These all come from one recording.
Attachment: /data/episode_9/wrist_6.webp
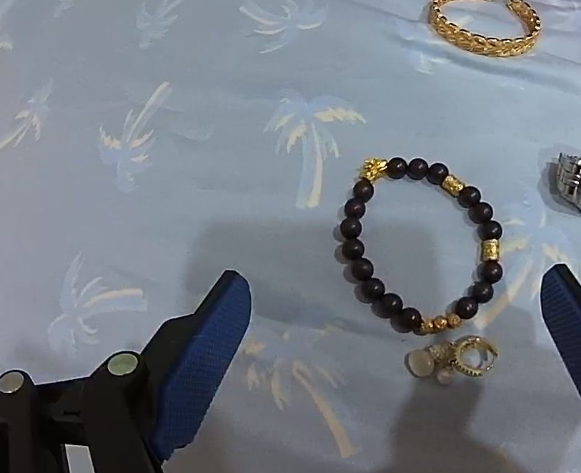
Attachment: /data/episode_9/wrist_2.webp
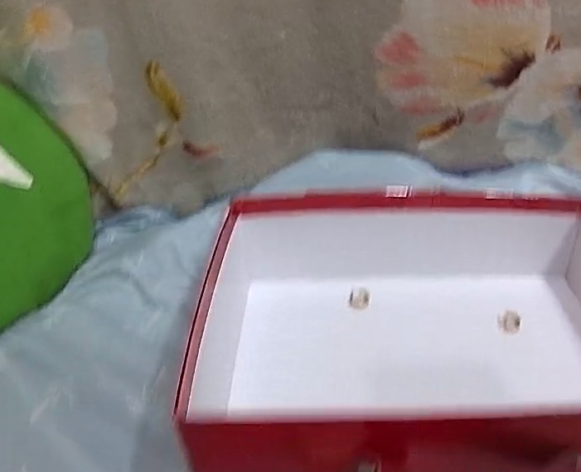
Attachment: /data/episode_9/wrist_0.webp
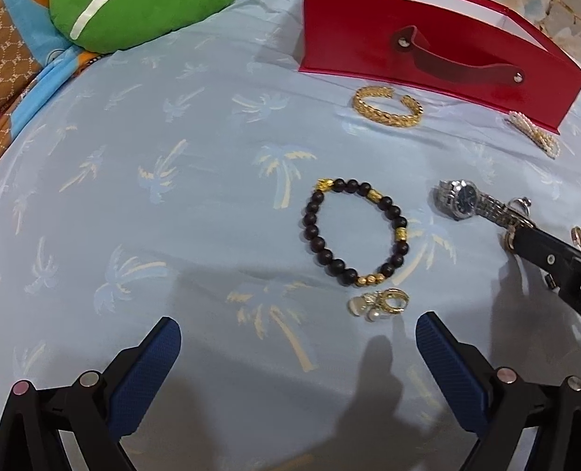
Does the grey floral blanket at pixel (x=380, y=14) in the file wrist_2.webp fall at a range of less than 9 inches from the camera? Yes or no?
No.
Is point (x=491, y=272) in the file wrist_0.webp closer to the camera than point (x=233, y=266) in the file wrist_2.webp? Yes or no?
Yes.
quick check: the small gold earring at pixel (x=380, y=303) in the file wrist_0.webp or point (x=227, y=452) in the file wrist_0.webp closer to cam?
Point (x=227, y=452) in the file wrist_0.webp.
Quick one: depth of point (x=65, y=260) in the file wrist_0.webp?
6.1 inches.
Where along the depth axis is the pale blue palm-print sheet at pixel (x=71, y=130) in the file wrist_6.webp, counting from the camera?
8.2 inches.
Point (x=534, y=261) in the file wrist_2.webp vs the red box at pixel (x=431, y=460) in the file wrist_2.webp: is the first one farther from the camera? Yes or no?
Yes.
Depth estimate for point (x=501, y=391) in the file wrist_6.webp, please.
5.2 inches.
